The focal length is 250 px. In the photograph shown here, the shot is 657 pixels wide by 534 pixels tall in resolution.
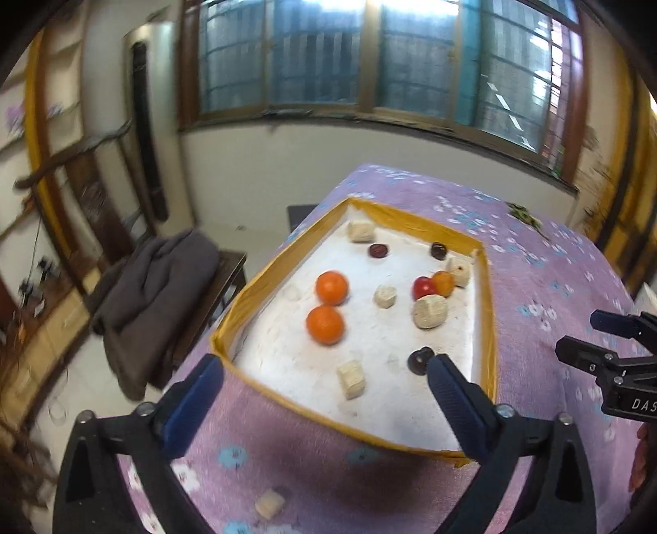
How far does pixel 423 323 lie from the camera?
24.1 cm

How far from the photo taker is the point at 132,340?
0.444 m

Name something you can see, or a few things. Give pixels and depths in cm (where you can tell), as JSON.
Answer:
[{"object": "yellow-rimmed tray", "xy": [488, 312], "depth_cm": 23.0}, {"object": "windows", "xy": [369, 61]}]

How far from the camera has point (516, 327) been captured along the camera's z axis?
0.251m

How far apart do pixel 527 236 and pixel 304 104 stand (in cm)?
141.8

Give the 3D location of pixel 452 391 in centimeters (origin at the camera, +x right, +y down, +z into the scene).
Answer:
(4.9, 4.2, 8.1)

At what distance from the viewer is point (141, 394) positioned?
17.21 inches

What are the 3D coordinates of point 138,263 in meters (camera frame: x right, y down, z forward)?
(-0.529, -0.057, 0.577)

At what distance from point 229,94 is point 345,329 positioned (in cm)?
198.1

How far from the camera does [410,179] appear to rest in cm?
59.6

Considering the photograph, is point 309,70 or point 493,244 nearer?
point 493,244

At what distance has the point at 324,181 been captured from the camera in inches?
55.92

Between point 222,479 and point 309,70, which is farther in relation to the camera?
point 309,70

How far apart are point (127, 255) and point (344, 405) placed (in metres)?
0.788

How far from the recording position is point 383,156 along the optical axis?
1225mm

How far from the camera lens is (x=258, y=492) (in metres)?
0.131

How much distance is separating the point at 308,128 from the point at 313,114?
93mm

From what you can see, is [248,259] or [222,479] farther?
[248,259]
